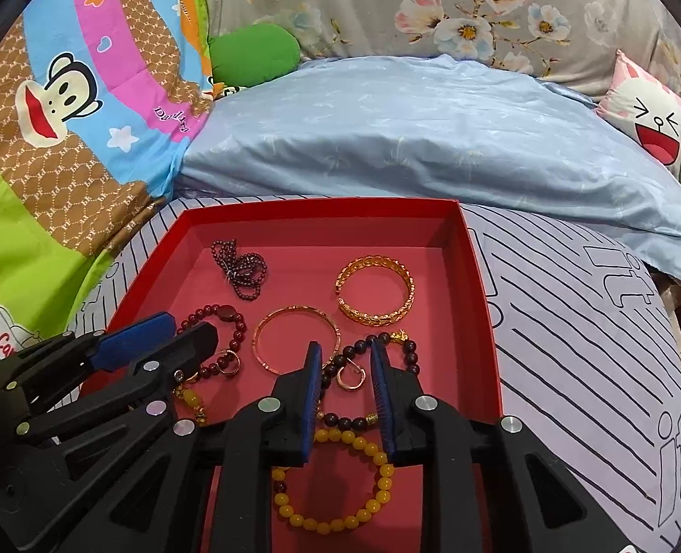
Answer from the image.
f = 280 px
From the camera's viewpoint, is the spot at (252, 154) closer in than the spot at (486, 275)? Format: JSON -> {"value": false}
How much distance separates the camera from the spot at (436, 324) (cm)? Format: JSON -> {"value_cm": 17.9}
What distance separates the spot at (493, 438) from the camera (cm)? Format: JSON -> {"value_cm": 5.9}
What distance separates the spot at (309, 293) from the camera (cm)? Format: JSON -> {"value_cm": 21.0}
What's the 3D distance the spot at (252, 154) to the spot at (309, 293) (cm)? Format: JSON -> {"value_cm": 26.7}
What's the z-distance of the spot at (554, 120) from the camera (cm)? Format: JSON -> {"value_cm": 39.5}
